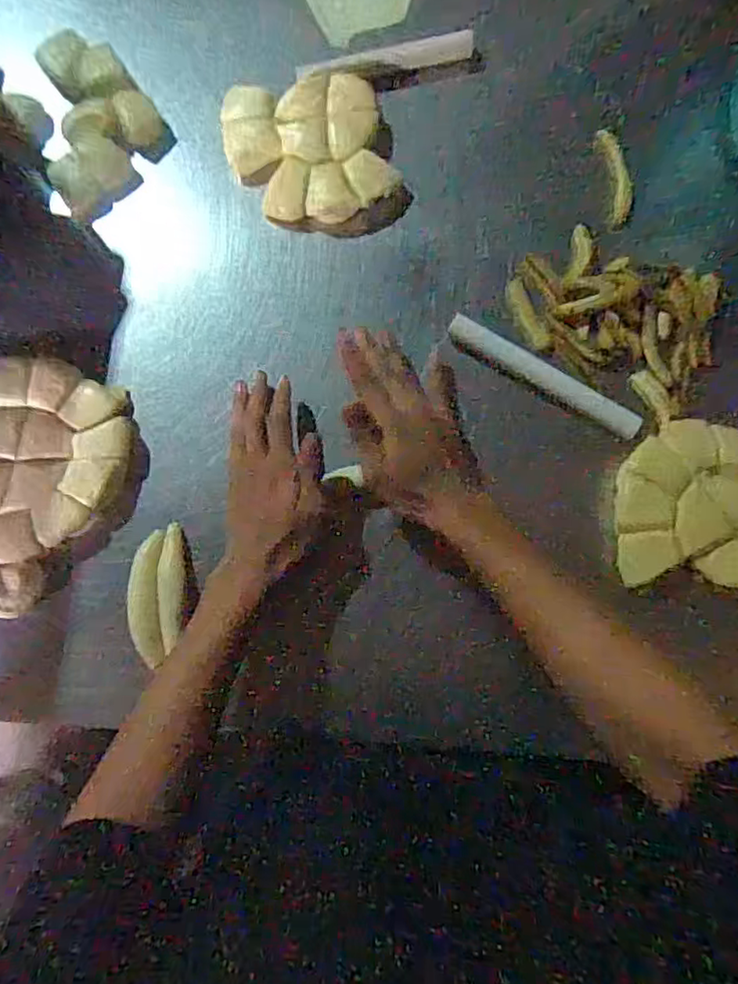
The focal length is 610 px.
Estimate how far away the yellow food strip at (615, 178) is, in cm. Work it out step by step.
Edges: (604, 129), (621, 227)
Actual span ≈ 9.2 cm
Span in the image = √((621 - 604)² + (227 - 129)²) = 99 px
Distance = focal length × actual span / span in the image = 610 × 9.2 / 99 = 56.7 cm
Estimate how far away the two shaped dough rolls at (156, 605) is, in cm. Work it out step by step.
Edges: (151, 532), (161, 664)
Actual span ≈ 11.4 cm
Span in the image = √((161 - 151)² + (664 - 532)²) = 132 px
Distance = focal length × actual span / span in the image = 610 × 11.4 / 132 = 52.7 cm
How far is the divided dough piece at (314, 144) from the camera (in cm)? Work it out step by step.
Edges: (225, 154), (390, 154)
Actual span ≈ 15.5 cm
Span in the image = 390 - 225 = 165 px
Distance = focal length × actual span / span in the image = 610 × 15.5 / 165 = 57.3 cm
